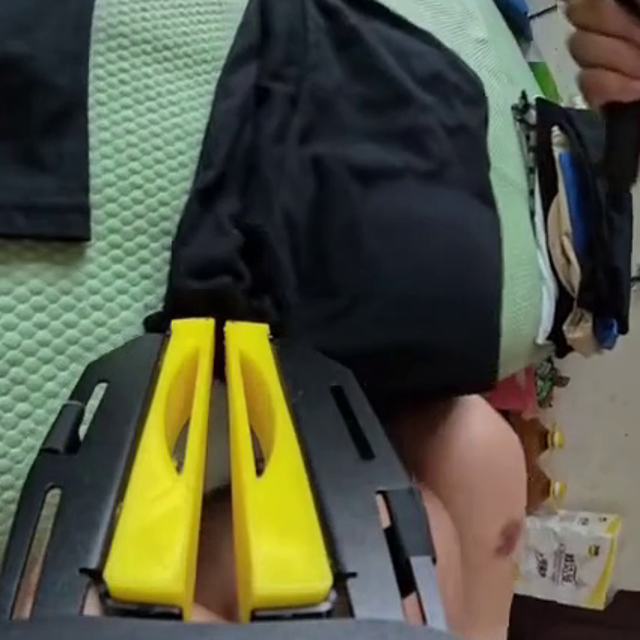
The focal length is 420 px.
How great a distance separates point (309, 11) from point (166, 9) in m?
0.134

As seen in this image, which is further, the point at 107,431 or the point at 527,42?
the point at 527,42

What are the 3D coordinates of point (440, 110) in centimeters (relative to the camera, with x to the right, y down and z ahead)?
(12.1, -19.7, 37.6)

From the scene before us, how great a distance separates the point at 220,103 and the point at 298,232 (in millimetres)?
93

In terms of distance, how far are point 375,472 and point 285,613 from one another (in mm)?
34

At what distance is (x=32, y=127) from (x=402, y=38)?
13.88 inches

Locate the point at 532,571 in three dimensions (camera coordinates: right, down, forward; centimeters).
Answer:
(84.8, 90.9, 135.2)

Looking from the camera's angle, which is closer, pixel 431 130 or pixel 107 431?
pixel 107 431

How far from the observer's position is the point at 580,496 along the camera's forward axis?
4.556ft

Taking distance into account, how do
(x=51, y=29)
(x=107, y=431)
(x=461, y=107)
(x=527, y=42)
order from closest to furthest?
(x=107, y=431)
(x=51, y=29)
(x=461, y=107)
(x=527, y=42)

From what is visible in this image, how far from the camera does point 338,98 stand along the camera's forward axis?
30.2 cm

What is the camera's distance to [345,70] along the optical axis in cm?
31.3

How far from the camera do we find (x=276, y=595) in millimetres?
60

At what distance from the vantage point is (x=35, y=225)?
151 millimetres

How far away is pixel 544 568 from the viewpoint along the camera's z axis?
132.2 centimetres

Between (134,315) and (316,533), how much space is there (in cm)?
15.9

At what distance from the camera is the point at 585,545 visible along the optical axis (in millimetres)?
1236

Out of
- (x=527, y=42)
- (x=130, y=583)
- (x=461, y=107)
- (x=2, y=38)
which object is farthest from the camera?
(x=527, y=42)

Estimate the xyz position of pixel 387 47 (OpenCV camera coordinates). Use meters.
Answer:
(0.071, -0.245, 0.344)

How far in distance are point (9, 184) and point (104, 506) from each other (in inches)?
5.98

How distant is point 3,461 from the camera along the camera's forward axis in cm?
14.0

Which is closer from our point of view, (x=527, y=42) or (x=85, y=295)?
(x=85, y=295)

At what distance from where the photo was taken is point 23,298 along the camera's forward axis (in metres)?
0.152
